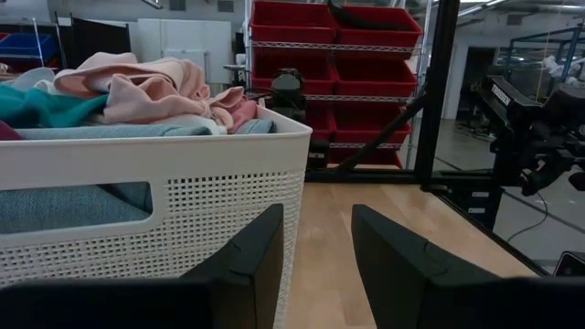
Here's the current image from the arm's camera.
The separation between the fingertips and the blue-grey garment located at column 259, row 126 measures 16.4 cm.
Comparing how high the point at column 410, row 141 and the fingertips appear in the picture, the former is higher.
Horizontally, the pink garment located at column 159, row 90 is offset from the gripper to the left.
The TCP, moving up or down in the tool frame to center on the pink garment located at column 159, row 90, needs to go 3.3 cm up.
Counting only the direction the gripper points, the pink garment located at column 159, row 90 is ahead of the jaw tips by 15.3 cm.
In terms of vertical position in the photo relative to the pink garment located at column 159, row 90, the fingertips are further down.
